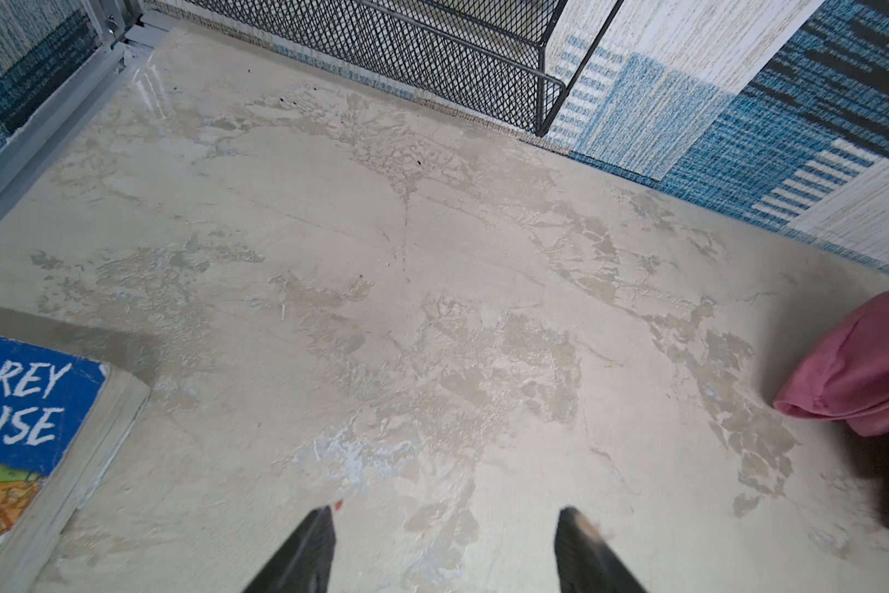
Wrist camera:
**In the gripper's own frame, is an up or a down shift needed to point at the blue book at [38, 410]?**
down

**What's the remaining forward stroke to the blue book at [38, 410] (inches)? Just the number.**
3.2

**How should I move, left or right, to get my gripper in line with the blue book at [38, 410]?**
left

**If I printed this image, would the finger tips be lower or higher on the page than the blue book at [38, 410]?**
lower

